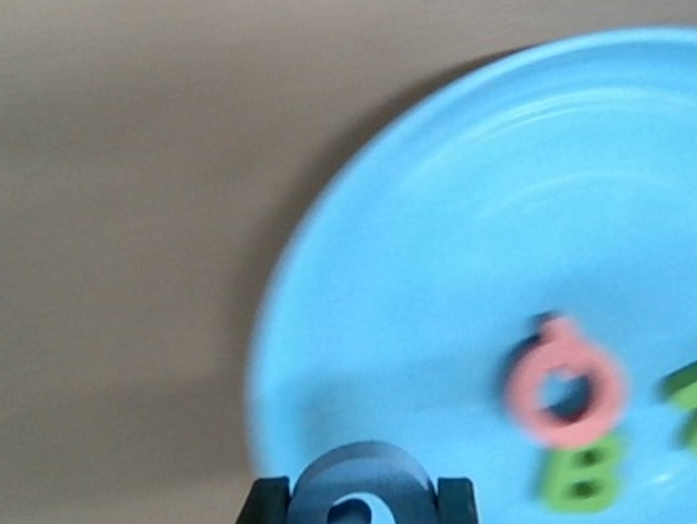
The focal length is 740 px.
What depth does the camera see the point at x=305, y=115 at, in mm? approx. 195 mm
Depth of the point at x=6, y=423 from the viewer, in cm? approx. 22.2 cm
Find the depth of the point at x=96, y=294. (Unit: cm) approx. 21.0 cm
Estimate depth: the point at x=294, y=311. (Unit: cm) approx. 18.9 cm
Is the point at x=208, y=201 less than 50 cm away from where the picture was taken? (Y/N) Y
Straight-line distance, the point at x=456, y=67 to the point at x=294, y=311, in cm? approx. 7.7 cm
